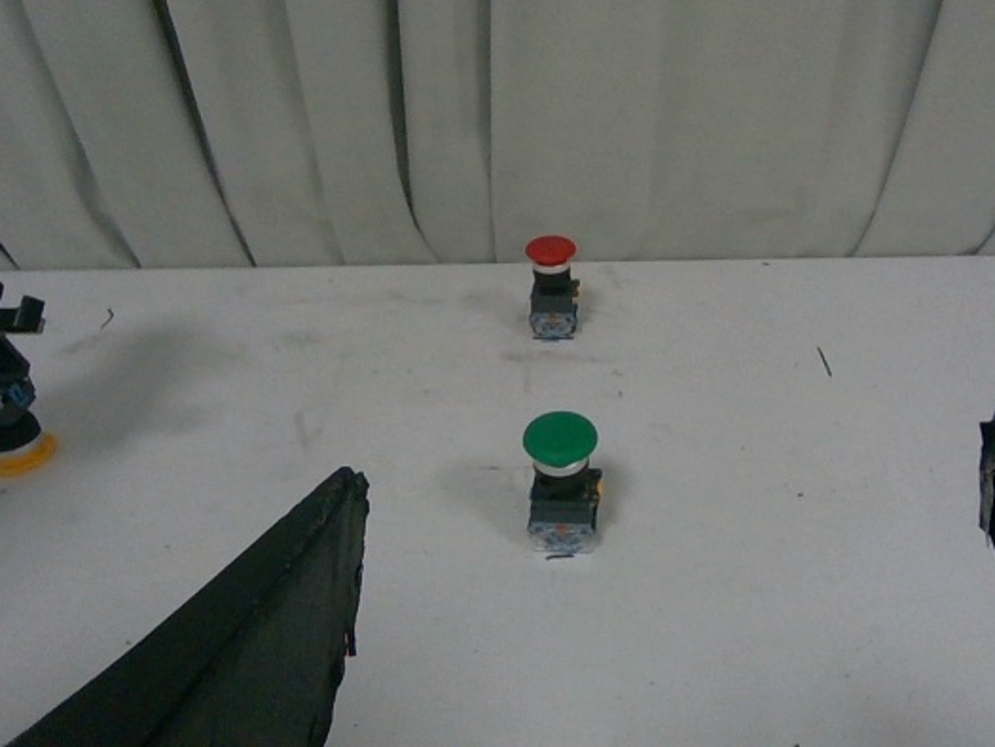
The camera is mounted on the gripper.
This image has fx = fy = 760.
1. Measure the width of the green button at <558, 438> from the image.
About 0.036 m
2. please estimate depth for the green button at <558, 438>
About 0.383 m
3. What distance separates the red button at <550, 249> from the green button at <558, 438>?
About 0.212 m
